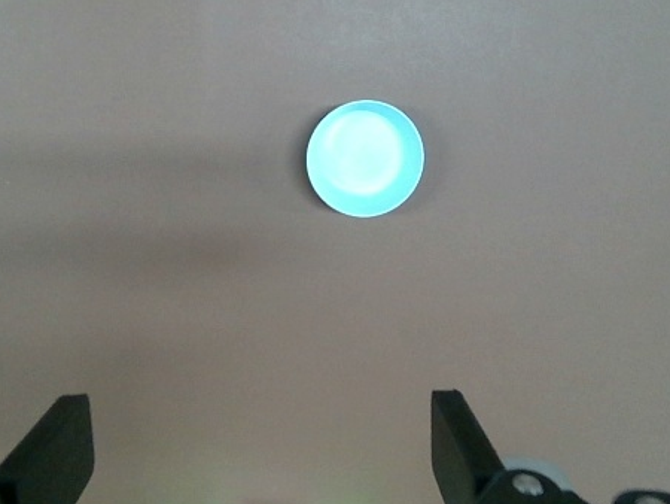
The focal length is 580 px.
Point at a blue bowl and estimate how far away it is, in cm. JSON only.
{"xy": [367, 158], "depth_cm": 63.2}
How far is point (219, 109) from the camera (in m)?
0.623
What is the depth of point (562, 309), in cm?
67.3
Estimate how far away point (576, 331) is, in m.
0.679
